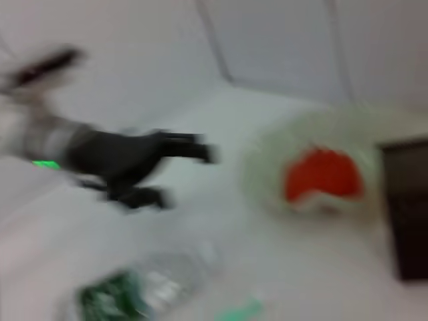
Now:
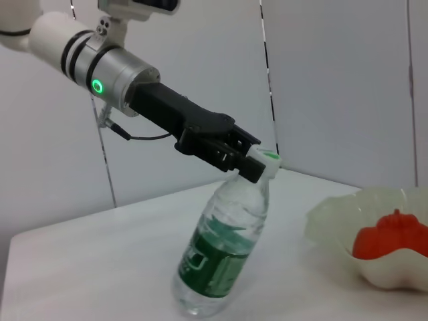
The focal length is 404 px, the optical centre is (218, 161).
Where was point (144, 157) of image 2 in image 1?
[97, 119]
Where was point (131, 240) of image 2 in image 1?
[107, 211]
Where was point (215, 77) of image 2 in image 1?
[142, 17]
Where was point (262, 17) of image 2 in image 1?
out of view
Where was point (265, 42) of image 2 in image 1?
out of view
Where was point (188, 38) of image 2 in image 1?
out of view
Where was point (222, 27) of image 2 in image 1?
out of view
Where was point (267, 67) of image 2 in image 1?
out of view
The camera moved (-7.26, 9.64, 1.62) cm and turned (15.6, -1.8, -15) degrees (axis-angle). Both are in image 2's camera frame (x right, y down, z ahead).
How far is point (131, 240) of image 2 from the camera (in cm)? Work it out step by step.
In image 1: (107, 211)
Lens distortion: small
Without the rotation = (107, 211) rotated by (-15.6, 1.8, 15) degrees = (89, 296)
Parallax in y = 296 - 240 = 56 px
Pixels from centre = 296 - 161 = 135 px
Depth = (focal length * move down - pixels from centre * move ahead) / parallax = (404 * 9.64 - 135 * 1.62) / 56 = (3894.56 - 218.7) / 56 = 3675.86 / 56 = 65.6 cm
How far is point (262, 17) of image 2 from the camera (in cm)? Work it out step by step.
In image 1: out of view, so can't triangulate
Depth ≈ 90.4 cm
